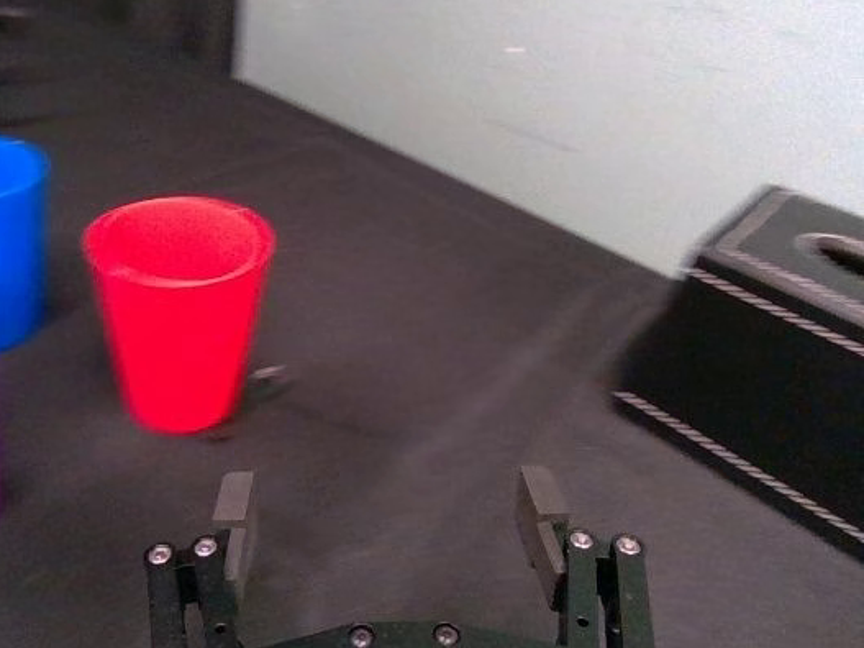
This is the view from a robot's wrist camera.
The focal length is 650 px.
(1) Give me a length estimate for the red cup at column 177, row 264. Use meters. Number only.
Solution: 0.095
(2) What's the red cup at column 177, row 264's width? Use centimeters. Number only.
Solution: 6.1
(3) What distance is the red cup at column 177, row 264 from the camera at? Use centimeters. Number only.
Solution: 27.6
